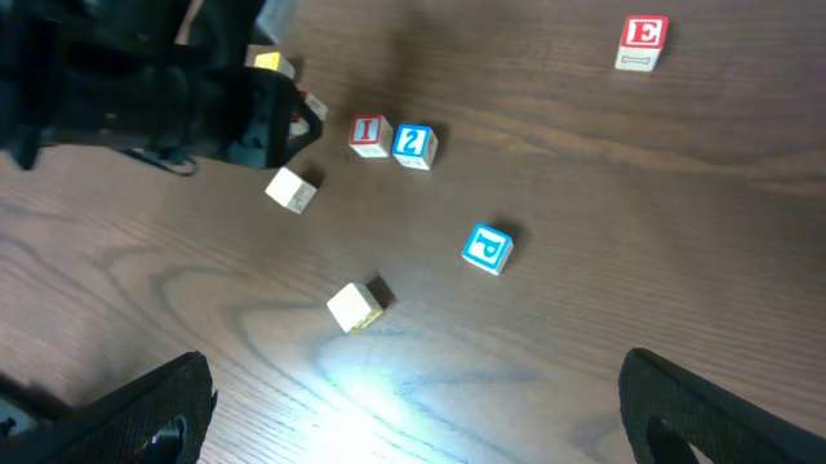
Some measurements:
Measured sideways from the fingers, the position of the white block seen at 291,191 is 4.5 inches left.
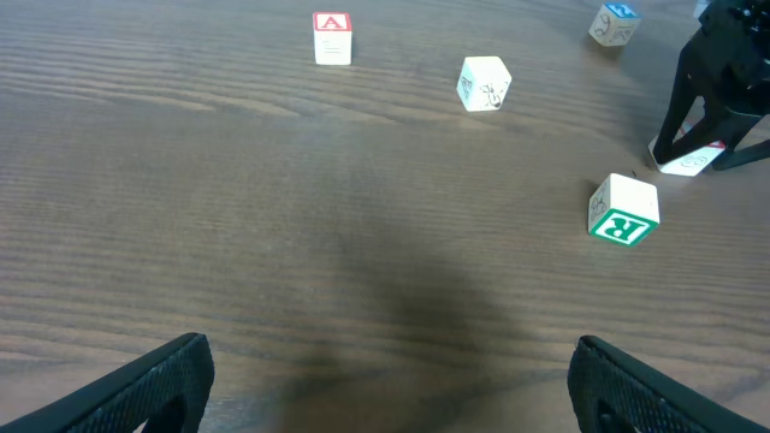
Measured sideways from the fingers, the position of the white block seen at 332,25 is 1.7 inches left.
